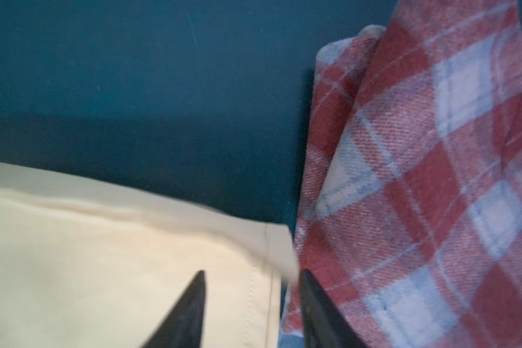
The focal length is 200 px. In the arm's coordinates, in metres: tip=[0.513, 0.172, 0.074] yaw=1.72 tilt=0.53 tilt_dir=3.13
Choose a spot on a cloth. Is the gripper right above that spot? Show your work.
Cloth: pixel (410, 241)
Going straight down, the gripper lands at: (241, 244)
Offset right in the image ≈ 0.099 m
Offset up in the image ≈ 0.010 m
Image right, in the arm's axes = (cos(yaw), sin(yaw)) = (cos(1.72), sin(1.72)) = (-0.149, 0.989)
Image up, in the arm's axes = (-sin(yaw), cos(yaw)) = (-0.989, -0.149)
Move = offset right * image right + offset up * image up = 0.099 * (-0.149, 0.989) + 0.010 * (-0.989, -0.149) = (-0.025, 0.096) m
Target = tip + move = (0.513, 0.172) + (-0.025, 0.096) = (0.488, 0.268) m
Length of the move = sqrt((-0.025)^2 + 0.096^2) = 0.099 m
Lined up (within 0.02 m)? 0.099 >= 0.02, so no
